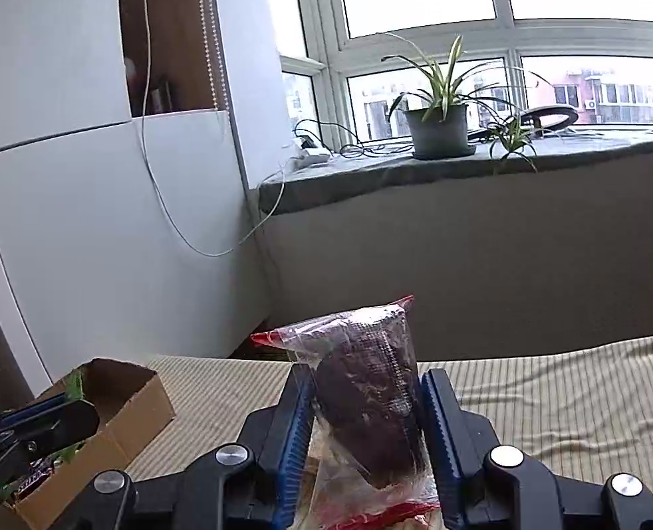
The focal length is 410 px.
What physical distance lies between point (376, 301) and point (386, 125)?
90.5cm

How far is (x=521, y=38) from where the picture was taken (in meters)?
1.228

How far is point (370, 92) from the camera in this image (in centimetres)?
153.7

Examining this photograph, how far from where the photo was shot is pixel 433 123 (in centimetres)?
82.7

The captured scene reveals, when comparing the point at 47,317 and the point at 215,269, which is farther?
the point at 215,269

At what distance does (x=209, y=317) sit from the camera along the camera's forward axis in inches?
32.58

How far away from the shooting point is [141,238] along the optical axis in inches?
26.09

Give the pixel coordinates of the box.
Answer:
(122,406)

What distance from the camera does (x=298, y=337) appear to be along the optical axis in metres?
0.118

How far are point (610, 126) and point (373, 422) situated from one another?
61.43 inches

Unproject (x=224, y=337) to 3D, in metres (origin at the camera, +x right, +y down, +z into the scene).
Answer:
(-0.224, 0.156, 0.868)

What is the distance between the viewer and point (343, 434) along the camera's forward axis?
110mm

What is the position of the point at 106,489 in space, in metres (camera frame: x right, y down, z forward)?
(-0.047, 0.046, 0.067)

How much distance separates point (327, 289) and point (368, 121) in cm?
89.7

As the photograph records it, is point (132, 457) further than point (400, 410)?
Yes

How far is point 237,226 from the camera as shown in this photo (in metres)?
0.937

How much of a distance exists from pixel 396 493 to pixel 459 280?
779 millimetres

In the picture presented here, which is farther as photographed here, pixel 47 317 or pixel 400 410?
pixel 47 317
